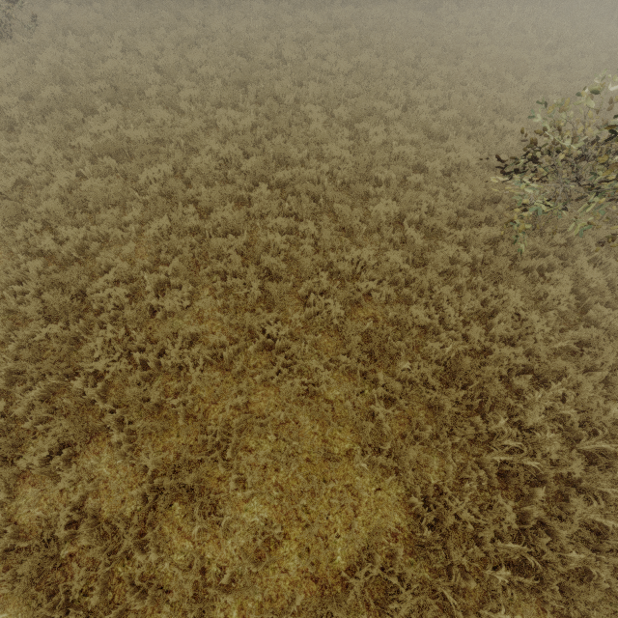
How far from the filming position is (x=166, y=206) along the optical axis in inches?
288

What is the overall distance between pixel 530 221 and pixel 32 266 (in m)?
11.9

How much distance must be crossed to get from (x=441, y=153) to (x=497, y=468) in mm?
8201

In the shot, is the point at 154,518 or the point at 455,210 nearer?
the point at 154,518

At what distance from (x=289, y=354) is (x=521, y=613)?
4922 mm

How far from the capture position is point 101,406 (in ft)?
16.4

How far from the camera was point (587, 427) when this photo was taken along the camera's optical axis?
5395 millimetres

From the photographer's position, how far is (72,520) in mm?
4383

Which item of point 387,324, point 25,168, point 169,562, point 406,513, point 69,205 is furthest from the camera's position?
point 25,168

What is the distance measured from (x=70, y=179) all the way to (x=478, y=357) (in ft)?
34.6

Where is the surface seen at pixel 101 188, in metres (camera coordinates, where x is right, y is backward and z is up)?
(-5.07, -7.56, 2.94)

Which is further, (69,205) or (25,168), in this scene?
(25,168)

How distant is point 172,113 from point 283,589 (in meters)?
12.6

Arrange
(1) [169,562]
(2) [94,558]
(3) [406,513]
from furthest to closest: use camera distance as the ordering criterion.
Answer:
(3) [406,513] → (1) [169,562] → (2) [94,558]

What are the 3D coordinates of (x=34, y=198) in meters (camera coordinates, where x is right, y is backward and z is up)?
(-6.63, -7.46, 2.67)

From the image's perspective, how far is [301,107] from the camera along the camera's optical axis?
10008 millimetres

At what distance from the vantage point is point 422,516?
4.59 meters

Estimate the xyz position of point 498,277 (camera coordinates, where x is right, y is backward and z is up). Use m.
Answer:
(4.51, -7.35, 0.75)

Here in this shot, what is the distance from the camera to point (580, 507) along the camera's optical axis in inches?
179

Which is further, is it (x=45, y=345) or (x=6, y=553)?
(x=45, y=345)

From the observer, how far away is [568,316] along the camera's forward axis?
662 centimetres

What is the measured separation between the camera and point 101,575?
3977 millimetres

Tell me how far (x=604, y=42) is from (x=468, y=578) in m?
24.7
